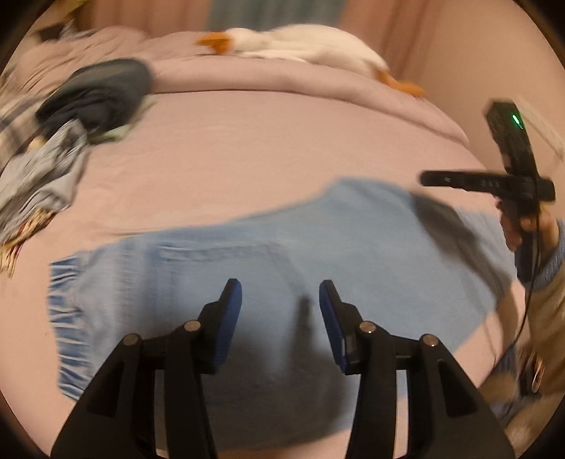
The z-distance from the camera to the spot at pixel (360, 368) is 62 mm.
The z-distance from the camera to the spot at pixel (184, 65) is 307 mm.
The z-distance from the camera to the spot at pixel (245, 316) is 109 mm.
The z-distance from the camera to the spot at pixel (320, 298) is 107 mm.
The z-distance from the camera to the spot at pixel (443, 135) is 556 mm.
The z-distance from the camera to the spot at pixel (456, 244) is 182 mm.
